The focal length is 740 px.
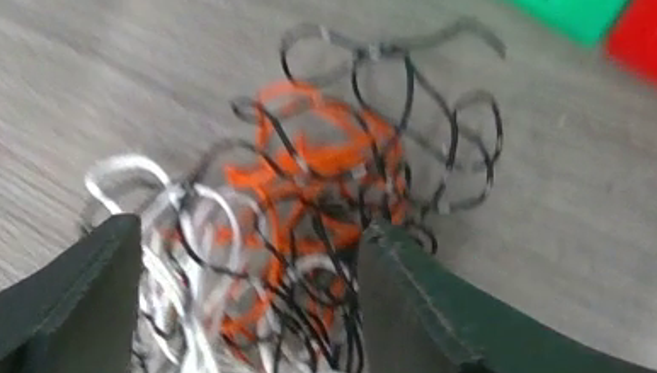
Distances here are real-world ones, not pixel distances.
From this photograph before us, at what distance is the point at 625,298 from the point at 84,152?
0.572 feet

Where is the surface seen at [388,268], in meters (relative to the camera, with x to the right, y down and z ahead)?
(0.009, 0.012, 0.115)

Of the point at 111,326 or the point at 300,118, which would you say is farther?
the point at 300,118

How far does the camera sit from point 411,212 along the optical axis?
22.2 cm

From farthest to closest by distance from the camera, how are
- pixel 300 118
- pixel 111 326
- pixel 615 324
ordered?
pixel 300 118 > pixel 615 324 > pixel 111 326

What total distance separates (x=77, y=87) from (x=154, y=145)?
0.121 feet

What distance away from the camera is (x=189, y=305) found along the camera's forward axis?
214 millimetres

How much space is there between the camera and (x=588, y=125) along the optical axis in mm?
210

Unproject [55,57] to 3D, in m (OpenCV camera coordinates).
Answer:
(-0.097, -0.046, 0.252)

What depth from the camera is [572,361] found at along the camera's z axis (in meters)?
0.080

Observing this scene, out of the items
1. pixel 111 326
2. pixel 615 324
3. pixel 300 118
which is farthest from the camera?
pixel 300 118

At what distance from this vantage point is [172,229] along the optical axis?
0.755 feet

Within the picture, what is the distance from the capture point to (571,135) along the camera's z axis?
0.211m

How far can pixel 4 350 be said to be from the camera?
78 millimetres

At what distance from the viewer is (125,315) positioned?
12.4 cm

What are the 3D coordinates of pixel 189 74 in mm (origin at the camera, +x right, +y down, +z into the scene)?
(-46, -37, 239)

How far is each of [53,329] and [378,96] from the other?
0.503ft

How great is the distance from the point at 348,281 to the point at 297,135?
4.8cm

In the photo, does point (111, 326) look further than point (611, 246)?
No

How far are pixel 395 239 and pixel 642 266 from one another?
10.5 cm

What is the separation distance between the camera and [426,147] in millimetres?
221

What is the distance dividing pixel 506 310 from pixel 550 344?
1.4cm
